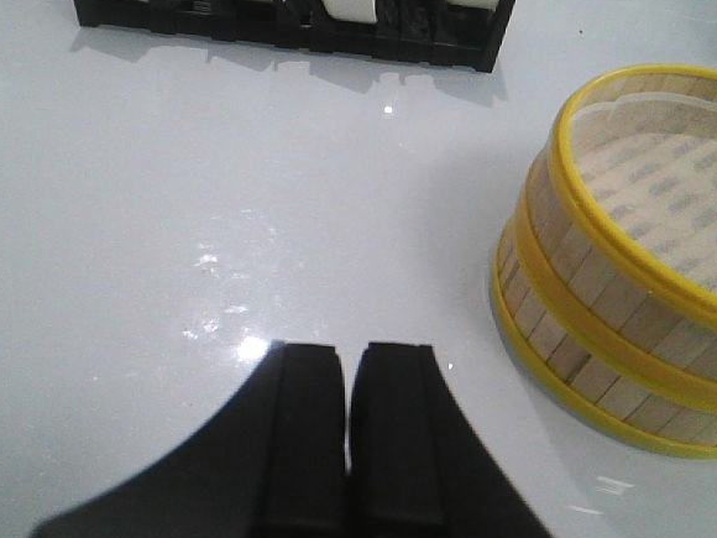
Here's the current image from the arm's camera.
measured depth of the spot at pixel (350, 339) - 39.6 cm
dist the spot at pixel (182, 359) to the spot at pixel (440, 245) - 20.3 cm
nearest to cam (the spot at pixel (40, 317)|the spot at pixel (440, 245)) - The spot at pixel (40, 317)
